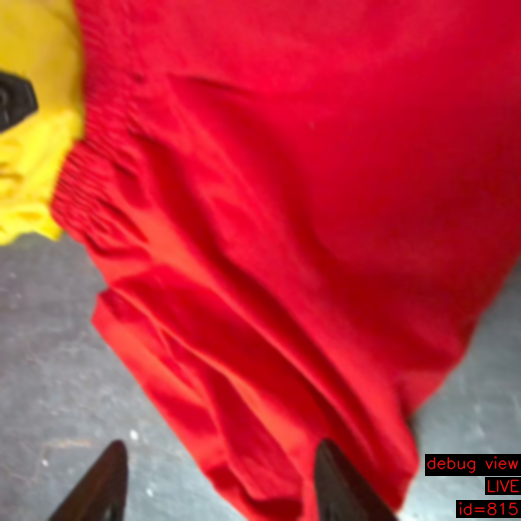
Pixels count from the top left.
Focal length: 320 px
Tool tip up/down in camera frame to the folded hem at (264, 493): down
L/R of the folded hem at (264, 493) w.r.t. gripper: right
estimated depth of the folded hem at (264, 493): 0.180 m
